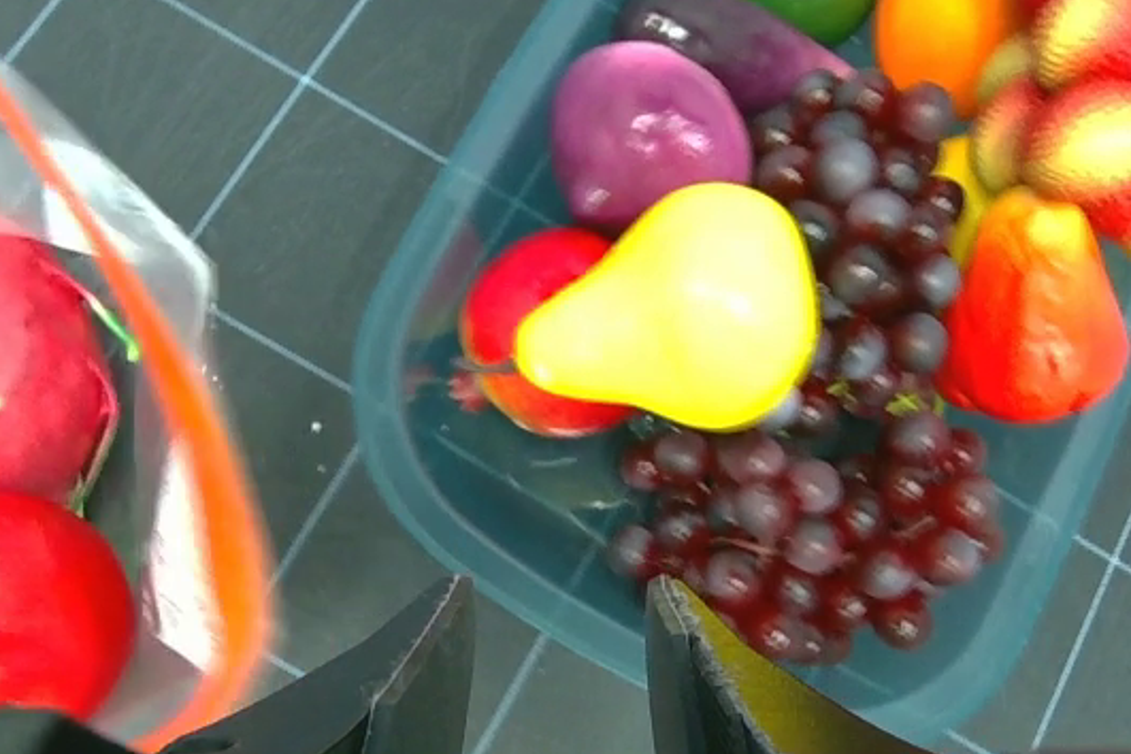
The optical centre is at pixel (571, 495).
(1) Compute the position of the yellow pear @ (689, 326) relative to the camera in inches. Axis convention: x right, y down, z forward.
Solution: (1.3, -1.8, 9.0)
